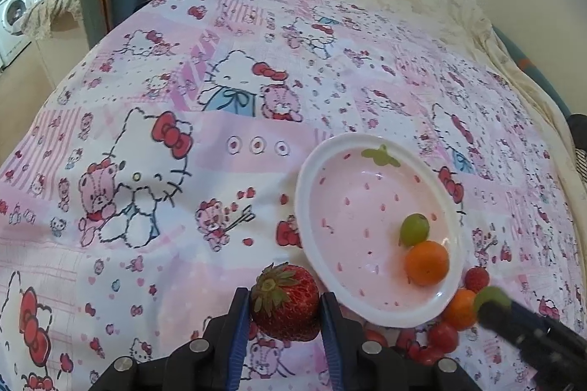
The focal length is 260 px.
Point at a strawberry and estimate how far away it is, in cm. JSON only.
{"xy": [285, 301], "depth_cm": 10.4}
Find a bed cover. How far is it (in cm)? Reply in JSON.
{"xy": [124, 224], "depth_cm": 17.8}
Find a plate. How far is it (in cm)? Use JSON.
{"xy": [304, 199], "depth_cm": 21.0}
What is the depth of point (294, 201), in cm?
20.2
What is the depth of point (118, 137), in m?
0.18
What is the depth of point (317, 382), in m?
0.17
